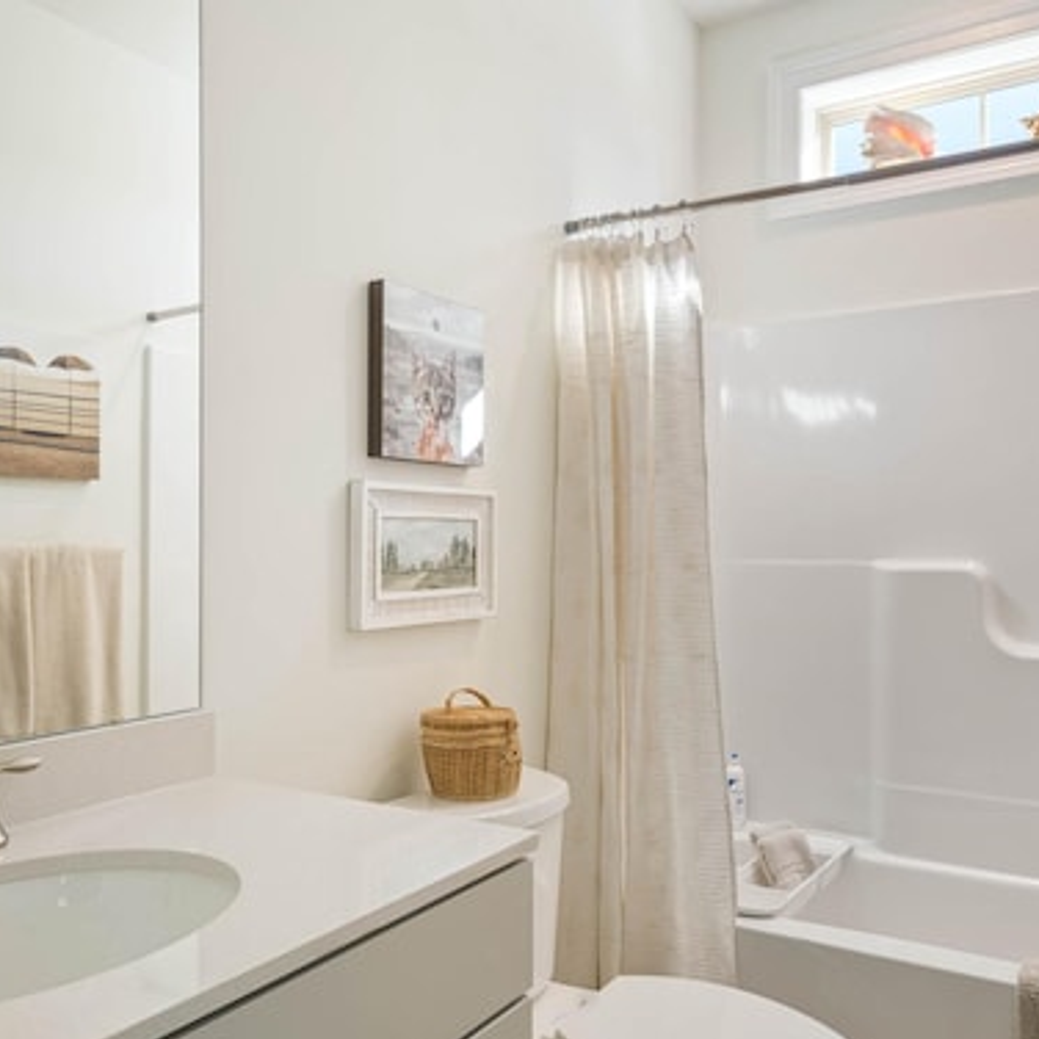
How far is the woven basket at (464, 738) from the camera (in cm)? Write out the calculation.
Edges: (470, 687), (470, 804)
Actual size ≈ 20.2 cm
Size in pixels = 804 − 687 = 117 px
Focal length ≈ 940 px
Depth = focal length × actual size / size in pixels = 940 × 20.2 / 117 = 162.3 cm
